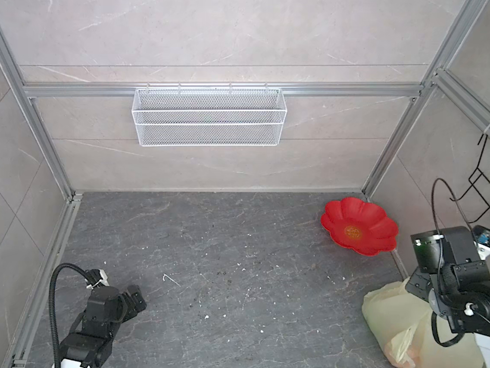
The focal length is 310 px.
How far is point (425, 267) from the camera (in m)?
0.454
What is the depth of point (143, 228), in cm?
112.0
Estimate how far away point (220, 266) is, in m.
1.018
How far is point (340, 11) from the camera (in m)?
0.791
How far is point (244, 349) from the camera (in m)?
0.857
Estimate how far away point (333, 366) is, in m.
0.827
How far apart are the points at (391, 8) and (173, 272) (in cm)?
92.8
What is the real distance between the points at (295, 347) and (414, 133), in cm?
78.2
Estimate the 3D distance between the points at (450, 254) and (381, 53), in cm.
70.6
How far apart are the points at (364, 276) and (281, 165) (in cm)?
47.0
